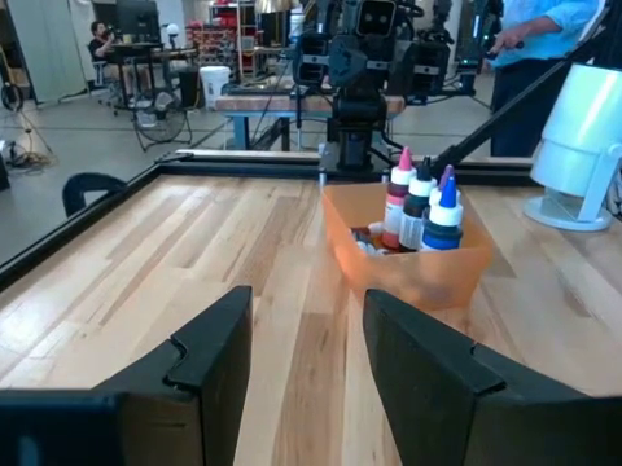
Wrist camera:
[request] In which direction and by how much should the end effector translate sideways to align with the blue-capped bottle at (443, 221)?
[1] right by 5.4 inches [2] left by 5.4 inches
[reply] 1
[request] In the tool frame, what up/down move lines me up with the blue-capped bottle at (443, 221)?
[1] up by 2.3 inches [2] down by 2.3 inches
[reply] 2
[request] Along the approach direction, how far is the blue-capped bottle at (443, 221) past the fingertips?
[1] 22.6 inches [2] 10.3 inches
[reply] 2
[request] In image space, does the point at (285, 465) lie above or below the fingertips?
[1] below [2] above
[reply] 1
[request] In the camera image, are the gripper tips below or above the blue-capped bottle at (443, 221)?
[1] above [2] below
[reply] 2
